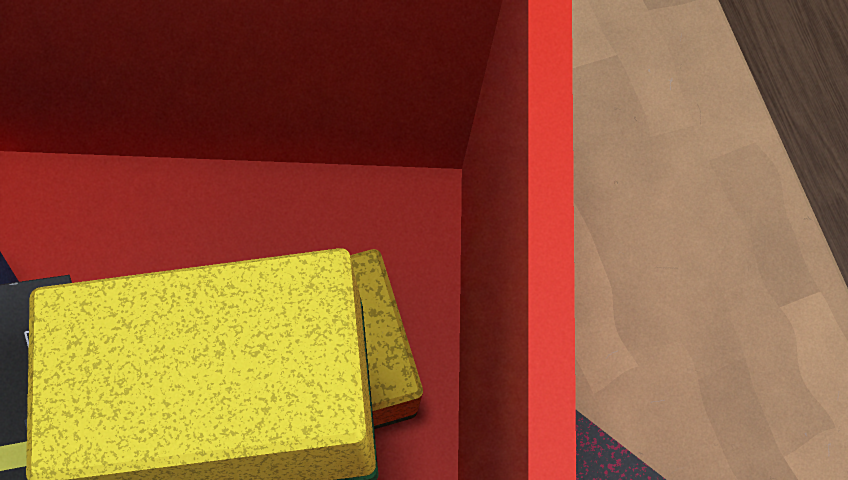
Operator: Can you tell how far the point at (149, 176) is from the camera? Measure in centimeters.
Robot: approximately 64.1 centimeters
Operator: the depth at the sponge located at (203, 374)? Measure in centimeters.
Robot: approximately 43.7 centimeters
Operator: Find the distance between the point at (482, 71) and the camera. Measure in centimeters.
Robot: approximately 55.9 centimeters
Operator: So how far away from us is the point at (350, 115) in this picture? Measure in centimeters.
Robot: approximately 59.9 centimeters
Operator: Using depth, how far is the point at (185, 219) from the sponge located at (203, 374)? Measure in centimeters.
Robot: approximately 20.8 centimeters
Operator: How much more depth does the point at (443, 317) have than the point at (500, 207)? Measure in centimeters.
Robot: approximately 14.2 centimeters
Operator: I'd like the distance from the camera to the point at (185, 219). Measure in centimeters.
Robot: approximately 63.7 centimeters
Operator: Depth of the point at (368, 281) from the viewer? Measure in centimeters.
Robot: approximately 59.3 centimeters
